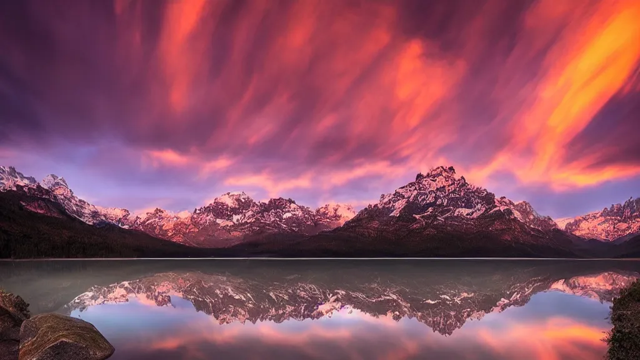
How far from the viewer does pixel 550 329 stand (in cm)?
3178

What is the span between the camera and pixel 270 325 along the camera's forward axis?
3228 cm

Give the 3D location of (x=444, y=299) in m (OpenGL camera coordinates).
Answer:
(15.40, -14.79, -47.91)

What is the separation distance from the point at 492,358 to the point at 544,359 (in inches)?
121

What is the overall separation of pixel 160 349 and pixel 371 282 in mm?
52422

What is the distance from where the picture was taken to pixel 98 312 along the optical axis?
124 ft

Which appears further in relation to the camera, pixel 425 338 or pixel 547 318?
pixel 547 318

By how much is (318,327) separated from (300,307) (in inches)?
396

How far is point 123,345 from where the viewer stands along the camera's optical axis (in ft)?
83.7

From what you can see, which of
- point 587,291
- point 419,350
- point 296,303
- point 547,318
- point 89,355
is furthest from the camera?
point 587,291

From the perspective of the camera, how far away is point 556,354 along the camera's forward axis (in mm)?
24375

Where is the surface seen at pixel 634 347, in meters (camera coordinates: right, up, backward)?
(15.19, -8.10, -18.72)

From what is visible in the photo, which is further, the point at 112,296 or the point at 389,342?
the point at 112,296

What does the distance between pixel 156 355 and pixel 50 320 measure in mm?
6824

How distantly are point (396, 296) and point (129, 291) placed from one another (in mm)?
38452

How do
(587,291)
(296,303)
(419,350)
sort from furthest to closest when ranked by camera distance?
(587,291) > (296,303) > (419,350)

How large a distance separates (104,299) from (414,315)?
37.5 m

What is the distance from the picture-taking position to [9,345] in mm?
24000

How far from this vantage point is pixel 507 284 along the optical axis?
71.1m

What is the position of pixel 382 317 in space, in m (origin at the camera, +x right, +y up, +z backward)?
(5.84, -12.94, -36.41)

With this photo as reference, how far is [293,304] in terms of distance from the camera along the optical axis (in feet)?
143

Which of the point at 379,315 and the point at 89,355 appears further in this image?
the point at 379,315

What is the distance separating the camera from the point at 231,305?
42.7m
